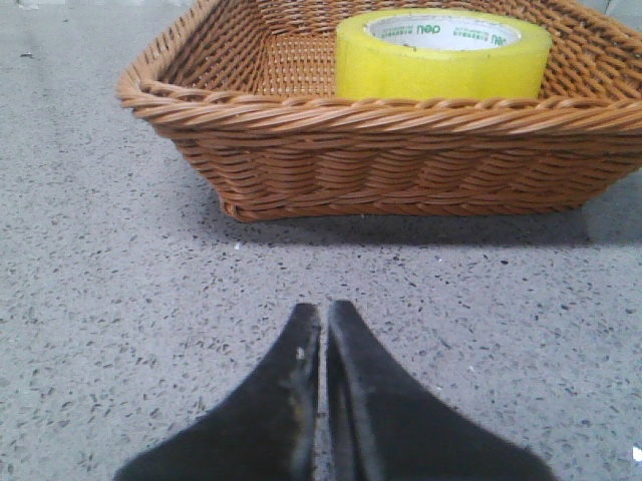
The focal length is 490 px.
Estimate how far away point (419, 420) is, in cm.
6.4
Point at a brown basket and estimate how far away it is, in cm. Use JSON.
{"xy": [235, 82], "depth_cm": 31.0}
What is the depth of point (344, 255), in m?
0.215
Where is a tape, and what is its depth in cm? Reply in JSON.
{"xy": [419, 54], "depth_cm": 22.7}
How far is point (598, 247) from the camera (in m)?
0.220
